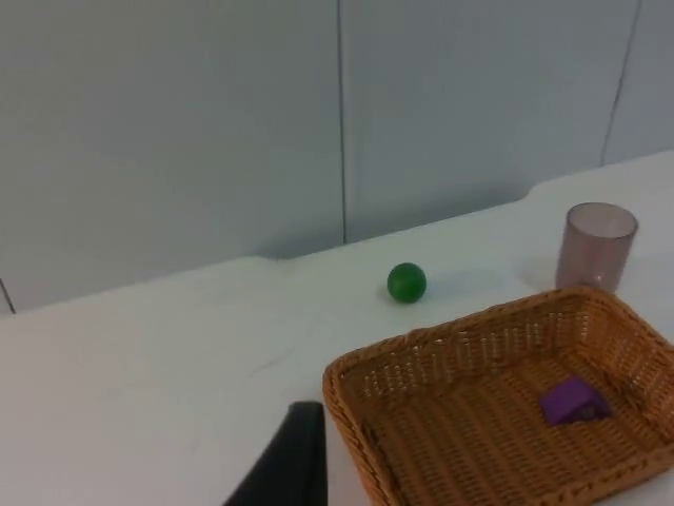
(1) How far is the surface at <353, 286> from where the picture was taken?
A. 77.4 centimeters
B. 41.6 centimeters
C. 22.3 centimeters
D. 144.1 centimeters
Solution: A
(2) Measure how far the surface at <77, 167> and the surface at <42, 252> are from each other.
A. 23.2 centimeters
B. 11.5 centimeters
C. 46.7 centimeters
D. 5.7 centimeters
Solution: B
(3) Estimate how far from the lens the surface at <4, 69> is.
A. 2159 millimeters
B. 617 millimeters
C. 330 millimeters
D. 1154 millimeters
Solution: B
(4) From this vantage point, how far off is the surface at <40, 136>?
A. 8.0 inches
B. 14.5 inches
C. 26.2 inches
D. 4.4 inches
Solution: C
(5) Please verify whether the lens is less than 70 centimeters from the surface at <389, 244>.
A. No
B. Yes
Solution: A
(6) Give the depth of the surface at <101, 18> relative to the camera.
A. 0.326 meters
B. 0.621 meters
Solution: B
